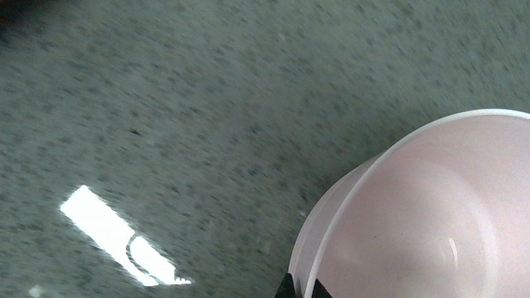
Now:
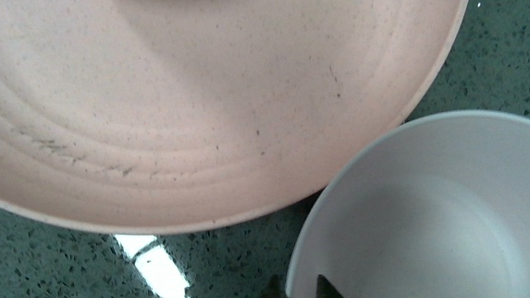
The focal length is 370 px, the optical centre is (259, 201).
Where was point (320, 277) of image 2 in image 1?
on the gripper
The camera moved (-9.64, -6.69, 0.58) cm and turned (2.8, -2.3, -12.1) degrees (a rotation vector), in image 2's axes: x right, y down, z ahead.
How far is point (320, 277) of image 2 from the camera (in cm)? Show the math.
Same point in image 1: it moves with the camera, so can't triangulate
Depth by eye ≈ 10.2 cm
